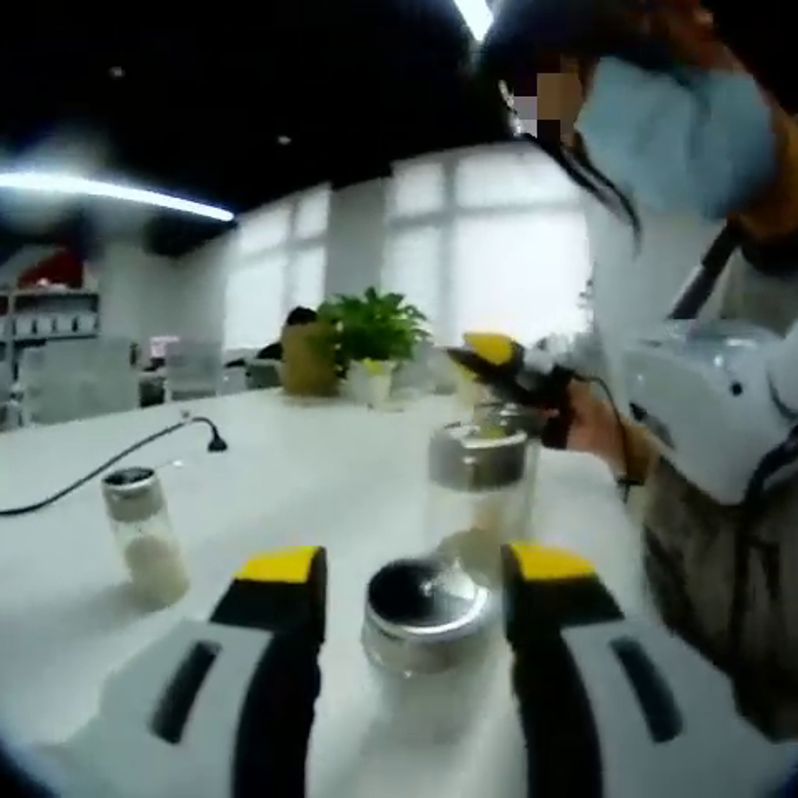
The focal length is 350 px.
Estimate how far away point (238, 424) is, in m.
0.71
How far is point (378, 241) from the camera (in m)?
2.93
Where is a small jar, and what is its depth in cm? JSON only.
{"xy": [476, 461], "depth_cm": 17.1}
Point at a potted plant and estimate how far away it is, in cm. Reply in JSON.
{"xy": [376, 328], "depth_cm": 106.4}
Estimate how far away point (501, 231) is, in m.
2.45
